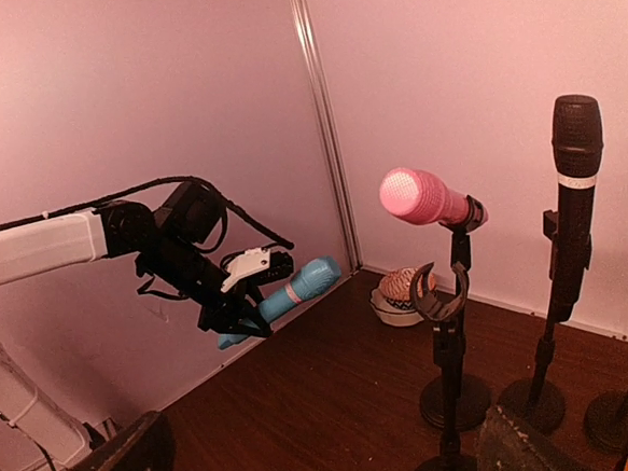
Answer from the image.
estimated depth of the spot at pixel 311,174 = 86 cm.
estimated depth of the spot at pixel 396,403 = 53 cm.
estimated depth of the spot at pixel 58,241 = 32 cm.
estimated depth of the spot at pixel 329,395 = 59 cm.
estimated depth of the spot at pixel 378,369 = 61 cm.
estimated depth of the spot at pixel 253,238 = 77 cm.
